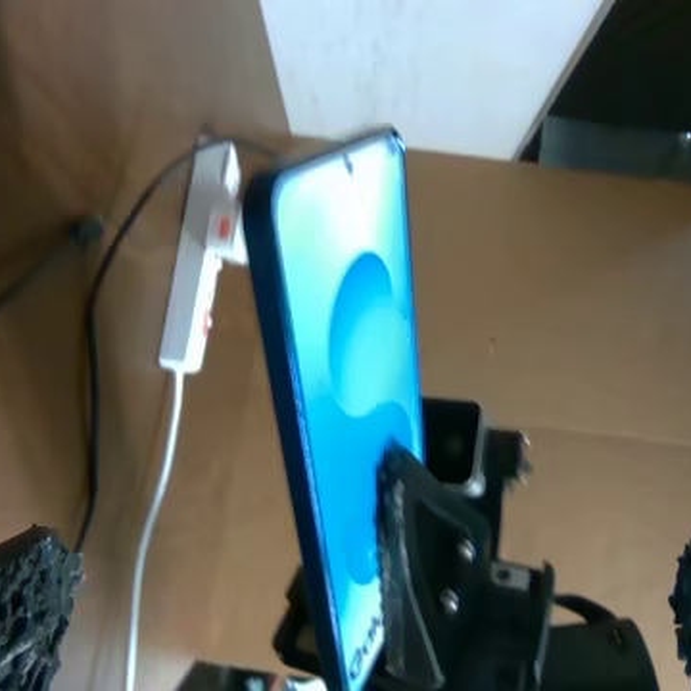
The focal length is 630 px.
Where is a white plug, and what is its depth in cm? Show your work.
Position in the image: (212, 231)
Opposite edges: (190, 372), (232, 144)
Size in the image = sqrt((232 - 190)**2 + (372 - 144)**2) = 232 px
Real size ~ 20.7 cm
Depth = focal length * real size / size in the image = 630 * 20.7 / 232 = 56.2 cm
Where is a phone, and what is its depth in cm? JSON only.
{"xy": [327, 223], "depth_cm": 14.4}
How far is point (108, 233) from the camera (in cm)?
40.1
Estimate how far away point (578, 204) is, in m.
0.974
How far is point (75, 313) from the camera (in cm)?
37.2
